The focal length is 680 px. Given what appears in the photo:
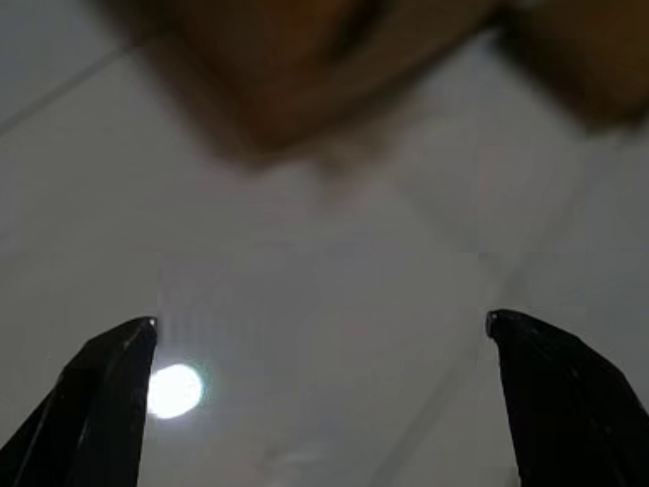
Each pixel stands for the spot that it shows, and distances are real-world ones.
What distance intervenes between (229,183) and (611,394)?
0.815m

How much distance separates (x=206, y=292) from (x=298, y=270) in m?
0.125

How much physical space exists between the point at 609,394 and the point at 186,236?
77.5 centimetres

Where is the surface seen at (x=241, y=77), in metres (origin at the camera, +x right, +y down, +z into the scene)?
(-0.105, -0.210, 0.845)

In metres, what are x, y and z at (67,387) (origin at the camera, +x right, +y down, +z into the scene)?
(-0.033, 0.018, 0.085)

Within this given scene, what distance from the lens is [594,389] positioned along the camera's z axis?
3.50 inches

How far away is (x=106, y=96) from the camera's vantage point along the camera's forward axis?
2.801 feet

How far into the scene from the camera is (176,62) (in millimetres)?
906

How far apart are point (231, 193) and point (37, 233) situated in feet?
0.806

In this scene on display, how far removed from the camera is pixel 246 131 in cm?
90.8

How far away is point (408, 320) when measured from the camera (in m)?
0.913

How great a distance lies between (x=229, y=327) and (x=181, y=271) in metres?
0.089

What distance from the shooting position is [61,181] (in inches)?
31.64

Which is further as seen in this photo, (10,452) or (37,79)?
(37,79)

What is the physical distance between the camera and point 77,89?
84.4 centimetres

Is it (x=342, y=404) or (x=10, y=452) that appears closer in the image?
(x=10, y=452)

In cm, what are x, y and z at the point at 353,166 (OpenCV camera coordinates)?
(4.0, -11.0, 97.0)

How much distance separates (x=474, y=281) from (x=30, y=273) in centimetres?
58.9

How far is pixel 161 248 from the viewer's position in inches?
32.23

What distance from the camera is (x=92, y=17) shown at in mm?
885
